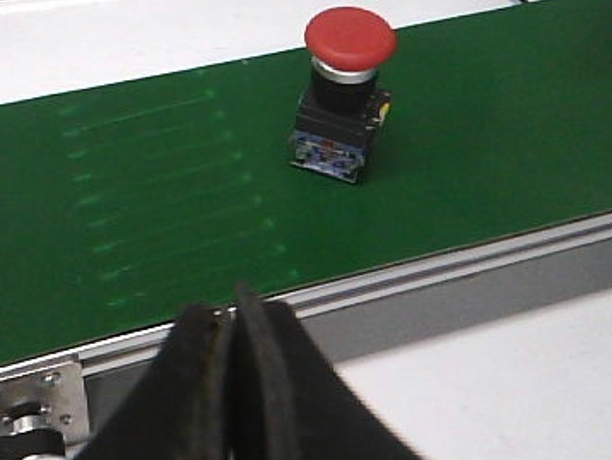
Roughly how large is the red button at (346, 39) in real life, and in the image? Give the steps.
Actual size ≈ 3.6 cm
Edge pixels: (305, 39), (395, 39)
Apparent size = 395 − 305 = 90 px
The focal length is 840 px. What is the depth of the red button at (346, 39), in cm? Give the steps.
Depth = focal length × actual size / apparent size = 840 × 3.6 / 90 = 33.6 cm
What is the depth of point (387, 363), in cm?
41.0
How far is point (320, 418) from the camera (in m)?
0.085
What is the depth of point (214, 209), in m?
0.380
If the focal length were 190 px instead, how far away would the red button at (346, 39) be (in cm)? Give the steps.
Depth = focal length × actual size / apparent size = 190 × 3.6 / 90 = 7.6 cm
